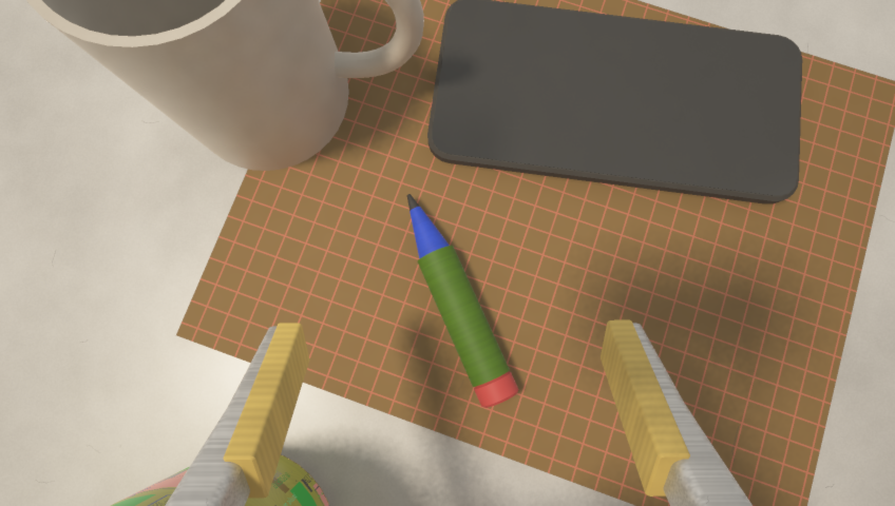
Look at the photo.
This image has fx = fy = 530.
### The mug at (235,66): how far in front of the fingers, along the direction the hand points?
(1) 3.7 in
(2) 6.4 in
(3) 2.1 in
(3) 2.1 in

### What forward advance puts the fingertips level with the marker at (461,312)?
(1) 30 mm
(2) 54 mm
(2) 54 mm

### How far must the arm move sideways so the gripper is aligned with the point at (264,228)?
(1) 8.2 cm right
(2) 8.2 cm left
(2) 8.2 cm left

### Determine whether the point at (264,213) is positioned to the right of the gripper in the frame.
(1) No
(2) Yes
(1) No

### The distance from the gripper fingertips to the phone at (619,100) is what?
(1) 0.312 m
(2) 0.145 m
(2) 0.145 m

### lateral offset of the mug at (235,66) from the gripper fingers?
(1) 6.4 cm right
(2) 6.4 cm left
(2) 6.4 cm left

